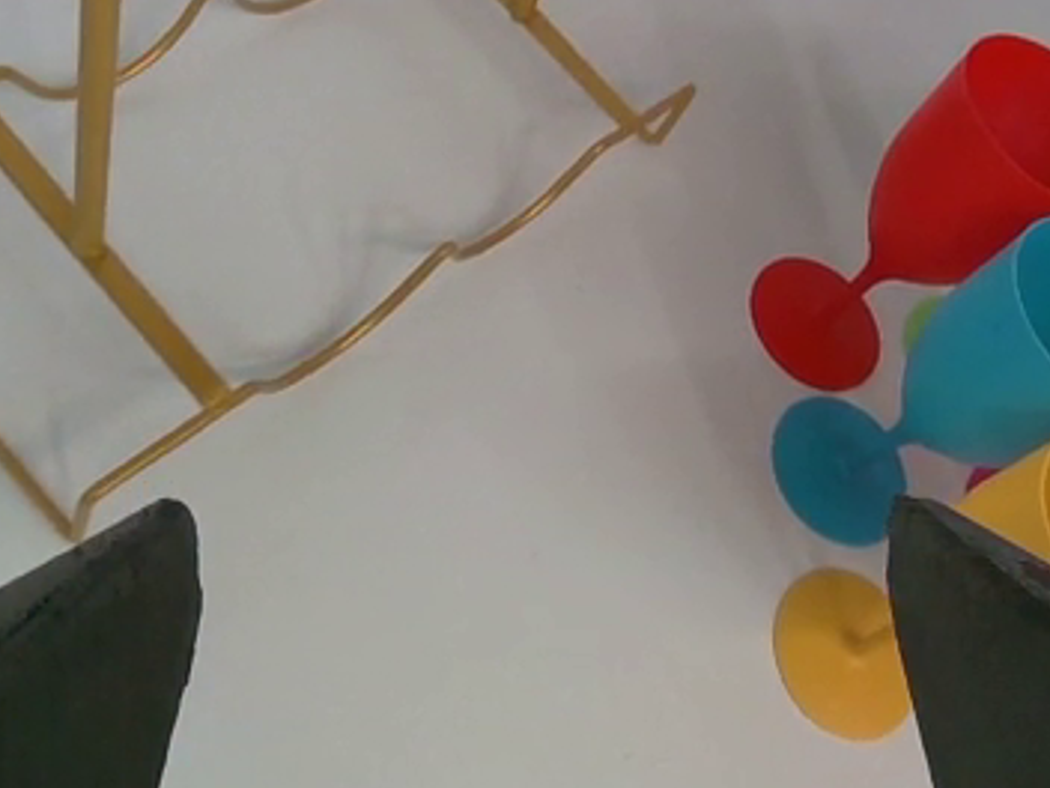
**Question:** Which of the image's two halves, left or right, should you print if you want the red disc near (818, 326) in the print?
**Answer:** right

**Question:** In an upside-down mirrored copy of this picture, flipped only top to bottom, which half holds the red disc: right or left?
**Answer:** right

